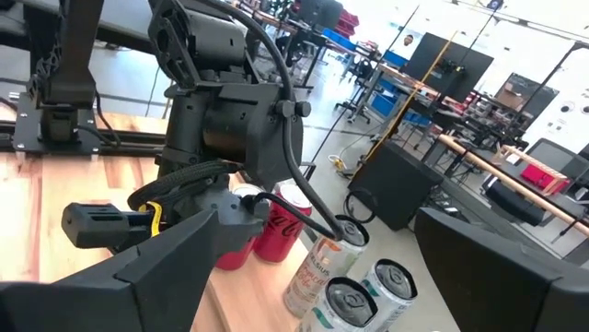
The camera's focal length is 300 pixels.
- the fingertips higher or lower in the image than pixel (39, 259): higher
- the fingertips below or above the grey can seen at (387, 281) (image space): above
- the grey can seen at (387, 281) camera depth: 328 millimetres
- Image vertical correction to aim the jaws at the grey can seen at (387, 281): down
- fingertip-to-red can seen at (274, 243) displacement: left 38 millimetres, down 214 millimetres, forward 294 millimetres
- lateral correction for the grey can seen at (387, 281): right
